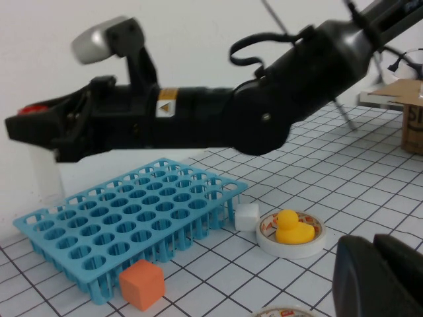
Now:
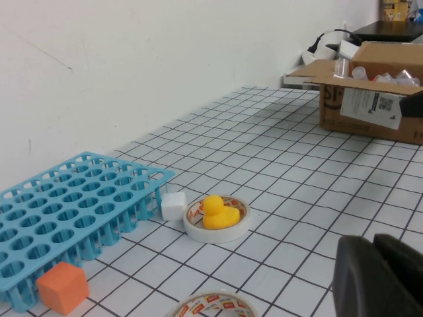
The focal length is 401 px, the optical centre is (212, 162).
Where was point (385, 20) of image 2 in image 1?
out of view
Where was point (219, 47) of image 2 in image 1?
hidden
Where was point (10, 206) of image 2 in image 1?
[94, 203]
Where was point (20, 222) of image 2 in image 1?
[103, 219]
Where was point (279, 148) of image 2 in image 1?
[356, 167]
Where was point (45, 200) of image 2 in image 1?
[125, 200]
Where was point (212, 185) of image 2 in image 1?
[285, 199]
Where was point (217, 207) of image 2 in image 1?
[291, 222]
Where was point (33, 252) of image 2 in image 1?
[113, 249]
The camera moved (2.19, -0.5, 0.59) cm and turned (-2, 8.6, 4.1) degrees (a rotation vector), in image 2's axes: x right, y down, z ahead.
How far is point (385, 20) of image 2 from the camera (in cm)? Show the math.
Same point in image 1: out of view, so can't triangulate
Depth ≈ 179.9 cm
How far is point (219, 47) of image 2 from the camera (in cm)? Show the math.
Same point in image 1: hidden, so can't triangulate
Depth ≈ 104.0 cm
